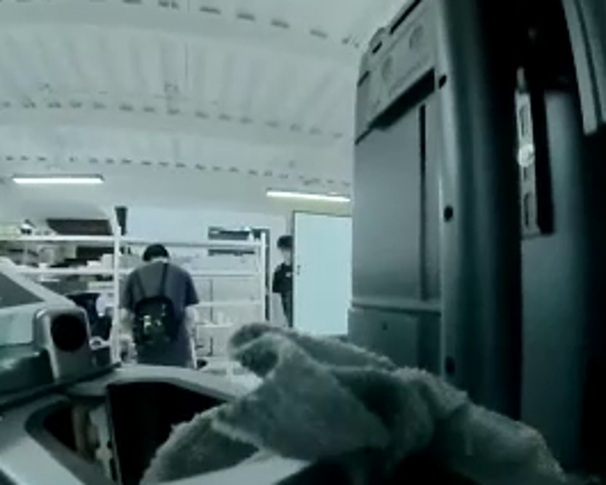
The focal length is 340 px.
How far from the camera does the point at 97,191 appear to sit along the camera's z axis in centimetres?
485.5

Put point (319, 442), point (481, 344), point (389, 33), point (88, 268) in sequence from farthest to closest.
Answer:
point (88, 268)
point (389, 33)
point (481, 344)
point (319, 442)

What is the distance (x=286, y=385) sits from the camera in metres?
0.088

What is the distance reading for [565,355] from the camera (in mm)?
199

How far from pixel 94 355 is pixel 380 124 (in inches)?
15.95

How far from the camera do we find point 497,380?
16.8 centimetres

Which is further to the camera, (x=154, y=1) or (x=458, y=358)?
(x=154, y=1)

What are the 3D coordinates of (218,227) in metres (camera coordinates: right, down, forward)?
(-1.280, -0.229, 5.299)

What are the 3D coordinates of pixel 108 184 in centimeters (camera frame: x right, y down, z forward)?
(-281.6, -85.3, 486.5)

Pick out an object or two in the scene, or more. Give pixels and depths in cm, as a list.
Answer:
- crumpled grey cloth [339, 408]: 8.4 cm

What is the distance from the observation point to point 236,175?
5.201 meters

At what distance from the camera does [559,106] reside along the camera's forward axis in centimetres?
21.5

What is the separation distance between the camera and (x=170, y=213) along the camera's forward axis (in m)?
5.229

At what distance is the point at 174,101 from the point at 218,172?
1869mm

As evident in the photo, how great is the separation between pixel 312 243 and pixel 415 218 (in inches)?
78.56

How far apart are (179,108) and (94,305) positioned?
2271 millimetres

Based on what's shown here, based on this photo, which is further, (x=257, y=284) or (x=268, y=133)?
(x=257, y=284)

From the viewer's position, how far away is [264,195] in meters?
5.241
